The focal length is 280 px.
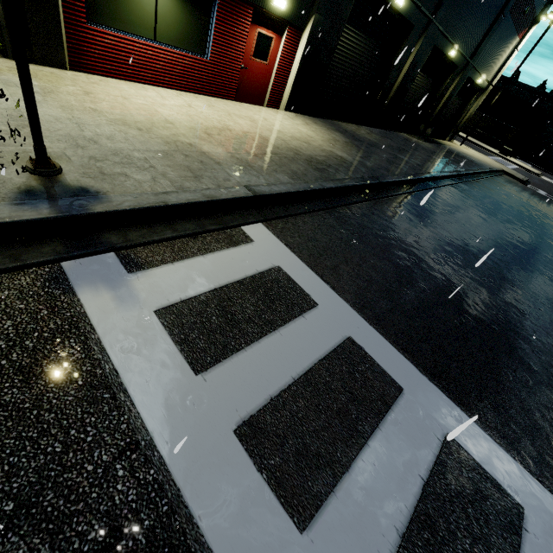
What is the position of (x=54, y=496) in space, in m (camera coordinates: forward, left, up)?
(1.68, 1.35, -1.34)

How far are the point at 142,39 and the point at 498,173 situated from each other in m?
27.6

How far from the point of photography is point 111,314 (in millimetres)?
2645

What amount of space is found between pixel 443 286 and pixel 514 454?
2.97 m

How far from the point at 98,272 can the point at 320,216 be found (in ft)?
13.7

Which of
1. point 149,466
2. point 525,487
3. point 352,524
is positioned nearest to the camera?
point 149,466

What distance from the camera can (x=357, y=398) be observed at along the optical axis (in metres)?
2.90

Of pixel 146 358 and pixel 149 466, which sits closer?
pixel 149 466

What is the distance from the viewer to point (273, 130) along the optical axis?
834 cm

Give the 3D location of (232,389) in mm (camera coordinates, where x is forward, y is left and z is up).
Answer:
(2523, 406, -1029)

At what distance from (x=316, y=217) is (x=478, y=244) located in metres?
5.51

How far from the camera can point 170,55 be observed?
290 inches

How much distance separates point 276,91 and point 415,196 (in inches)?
250

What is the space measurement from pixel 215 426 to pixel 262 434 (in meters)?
0.40

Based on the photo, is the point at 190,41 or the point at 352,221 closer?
the point at 352,221

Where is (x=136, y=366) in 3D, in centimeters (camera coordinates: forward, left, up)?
(238, 121, -78)

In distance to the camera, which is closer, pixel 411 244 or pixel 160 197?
pixel 160 197

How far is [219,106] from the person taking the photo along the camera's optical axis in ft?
26.8

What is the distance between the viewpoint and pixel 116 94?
607cm

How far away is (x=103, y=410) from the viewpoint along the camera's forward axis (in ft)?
6.81

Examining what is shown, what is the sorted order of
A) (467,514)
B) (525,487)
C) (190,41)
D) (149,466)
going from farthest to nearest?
(190,41), (525,487), (467,514), (149,466)

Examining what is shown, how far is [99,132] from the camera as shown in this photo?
4586mm

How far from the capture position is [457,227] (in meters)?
8.44
